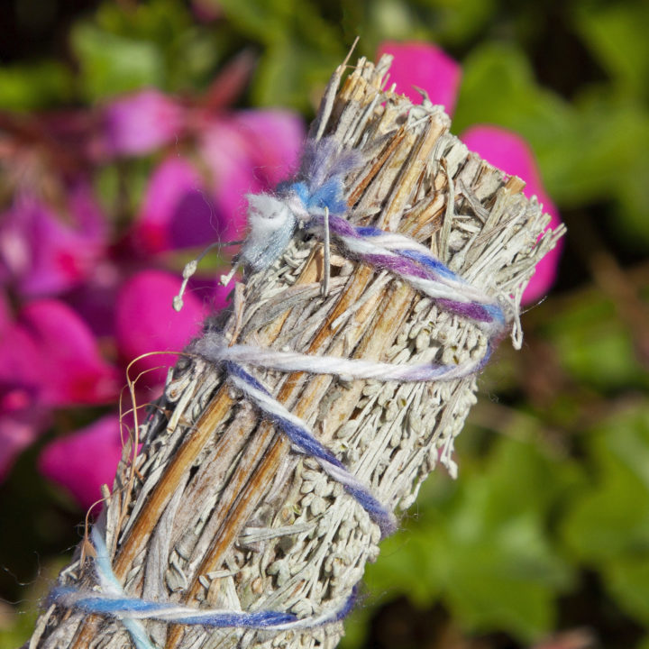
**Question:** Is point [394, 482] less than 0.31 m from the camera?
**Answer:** yes

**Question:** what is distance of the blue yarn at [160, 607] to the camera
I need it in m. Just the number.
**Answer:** 0.148

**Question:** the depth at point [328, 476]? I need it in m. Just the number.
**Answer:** 0.147

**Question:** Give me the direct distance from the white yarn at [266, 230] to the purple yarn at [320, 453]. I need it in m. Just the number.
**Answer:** 0.028

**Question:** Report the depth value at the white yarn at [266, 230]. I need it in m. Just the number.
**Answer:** 0.146

